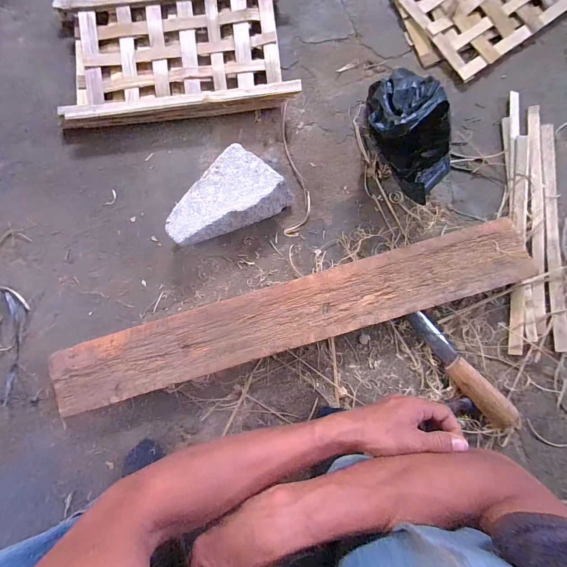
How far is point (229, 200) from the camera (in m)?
0.496
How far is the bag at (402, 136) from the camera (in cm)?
45.9
